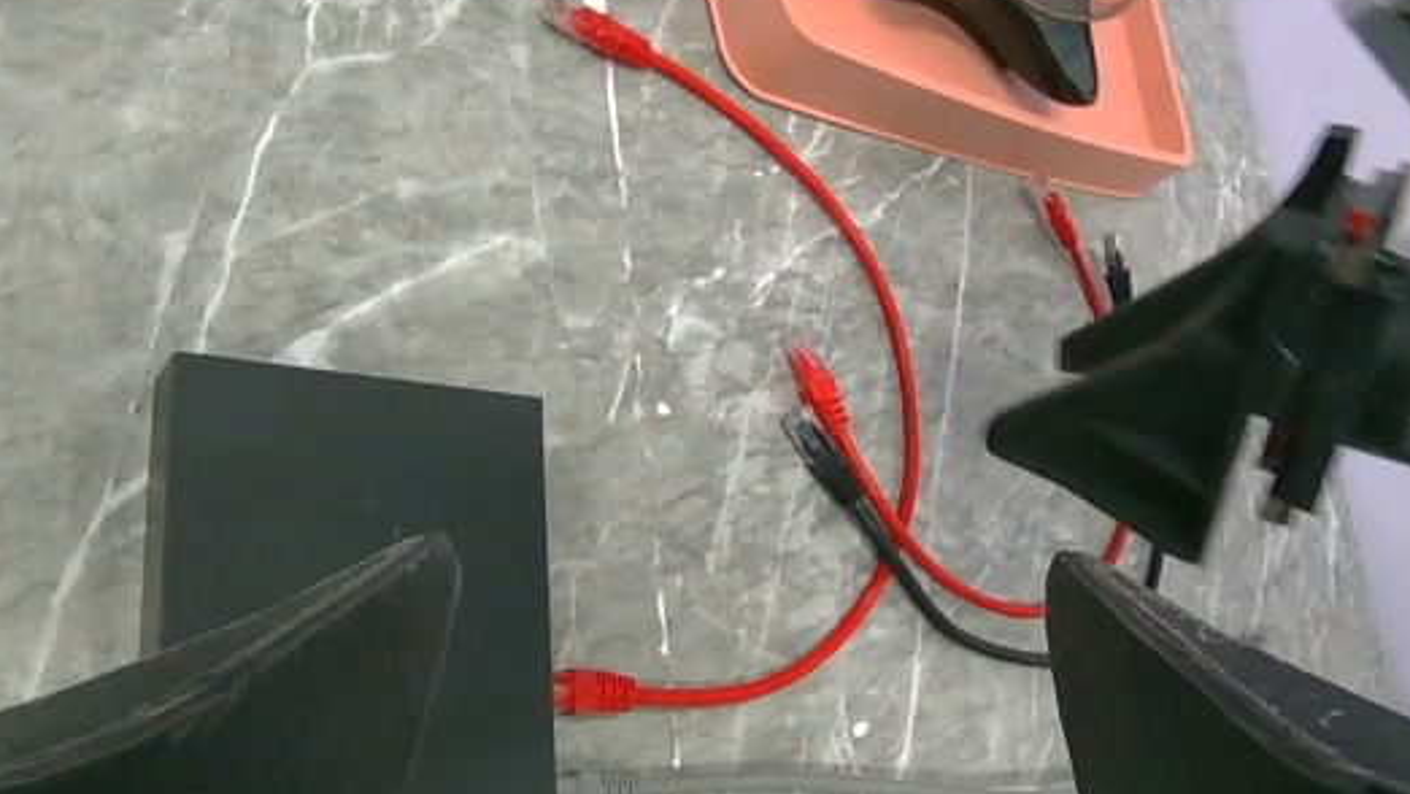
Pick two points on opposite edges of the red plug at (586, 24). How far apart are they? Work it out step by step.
Actual size: about 4.5 cm
Edge pixels: (544, 1), (653, 60)
Size in pixels = sqrt((653 - 544)^2 + (60 - 1)^2) = 124 px
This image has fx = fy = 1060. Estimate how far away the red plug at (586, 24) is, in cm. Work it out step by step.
Depth = focal length * actual size / size in pixels = 1060 * 4.5 / 124 = 38.5 cm
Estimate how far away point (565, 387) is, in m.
0.353
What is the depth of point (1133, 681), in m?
0.111
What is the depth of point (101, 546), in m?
0.256
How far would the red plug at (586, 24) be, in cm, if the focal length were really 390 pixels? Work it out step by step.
Depth = focal length * actual size / size in pixels = 390 * 4.5 / 124 = 14.2 cm
